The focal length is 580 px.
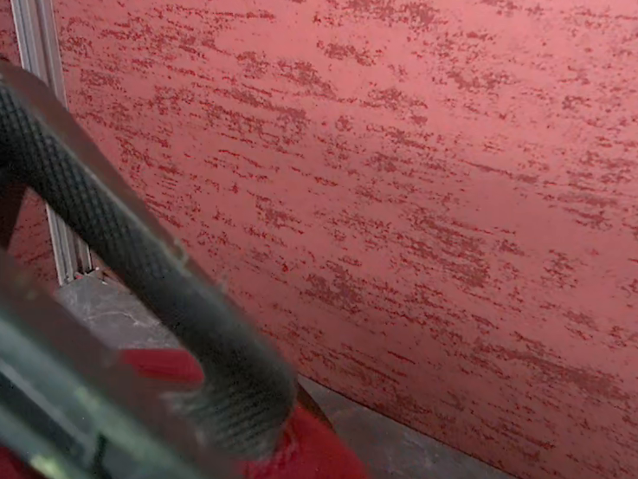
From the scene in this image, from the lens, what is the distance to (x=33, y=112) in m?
0.104

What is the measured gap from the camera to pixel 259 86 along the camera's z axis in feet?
1.858

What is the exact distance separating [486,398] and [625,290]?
17.0 centimetres

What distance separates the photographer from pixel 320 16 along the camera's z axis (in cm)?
49.9

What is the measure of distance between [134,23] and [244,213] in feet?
0.751

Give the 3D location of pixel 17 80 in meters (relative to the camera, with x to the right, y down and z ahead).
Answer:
(-0.055, -0.027, 0.107)

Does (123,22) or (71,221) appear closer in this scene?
(71,221)

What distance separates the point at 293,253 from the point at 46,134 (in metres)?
0.526

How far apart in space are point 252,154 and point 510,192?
27.0 centimetres

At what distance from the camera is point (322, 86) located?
52.5 cm

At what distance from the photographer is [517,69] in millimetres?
423

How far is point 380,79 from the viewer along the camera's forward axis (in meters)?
0.490

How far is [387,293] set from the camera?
57.5 centimetres

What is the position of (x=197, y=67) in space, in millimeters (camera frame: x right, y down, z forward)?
(-127, -170, 604)

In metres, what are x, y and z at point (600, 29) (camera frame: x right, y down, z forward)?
(0.189, -0.132, 0.383)

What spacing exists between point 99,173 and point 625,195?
0.405m

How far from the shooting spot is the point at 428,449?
0.585 m

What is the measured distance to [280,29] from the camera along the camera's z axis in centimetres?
52.8

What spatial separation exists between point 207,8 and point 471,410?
44.7 centimetres
